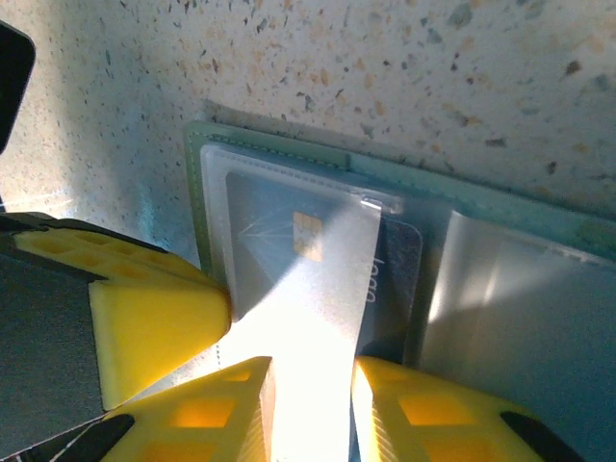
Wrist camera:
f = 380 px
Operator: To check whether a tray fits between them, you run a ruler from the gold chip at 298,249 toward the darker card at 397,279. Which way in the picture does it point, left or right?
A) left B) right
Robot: B
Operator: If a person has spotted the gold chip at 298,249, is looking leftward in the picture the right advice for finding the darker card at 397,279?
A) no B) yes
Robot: A
